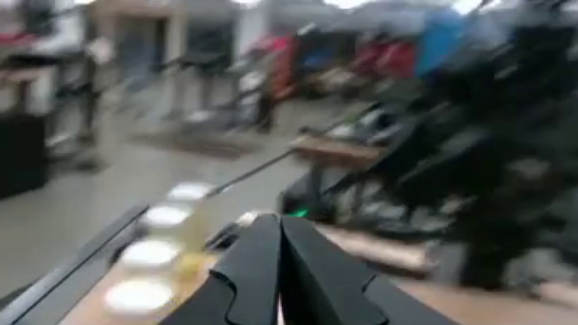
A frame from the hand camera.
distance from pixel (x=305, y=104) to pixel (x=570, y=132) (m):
4.448
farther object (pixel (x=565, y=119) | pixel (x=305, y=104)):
pixel (x=305, y=104)
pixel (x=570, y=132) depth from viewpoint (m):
0.429
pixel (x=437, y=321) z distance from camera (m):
0.063
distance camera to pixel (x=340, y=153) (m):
1.689
